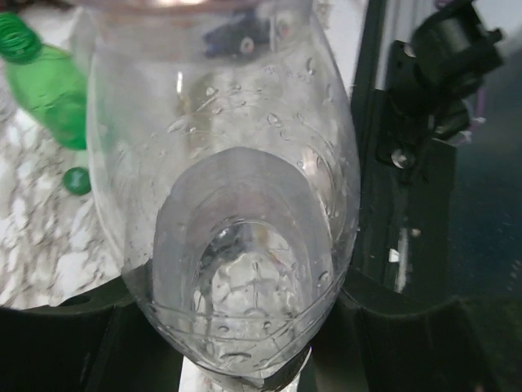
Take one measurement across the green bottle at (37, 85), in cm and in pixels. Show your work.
True size ~ 6.0 cm
Edges: (19, 105), (68, 53)
Apparent size = sqrt((68 - 19)**2 + (105 - 53)**2) = 71 px
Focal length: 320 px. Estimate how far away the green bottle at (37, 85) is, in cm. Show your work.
Distance = focal length * true size / apparent size = 320 * 6.0 / 71 = 27.0 cm
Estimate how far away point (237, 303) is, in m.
0.060
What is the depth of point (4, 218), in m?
0.329
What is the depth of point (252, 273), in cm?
6.3
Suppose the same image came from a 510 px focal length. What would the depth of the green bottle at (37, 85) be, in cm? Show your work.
Distance = focal length * true size / apparent size = 510 * 6.0 / 71 = 43.1 cm
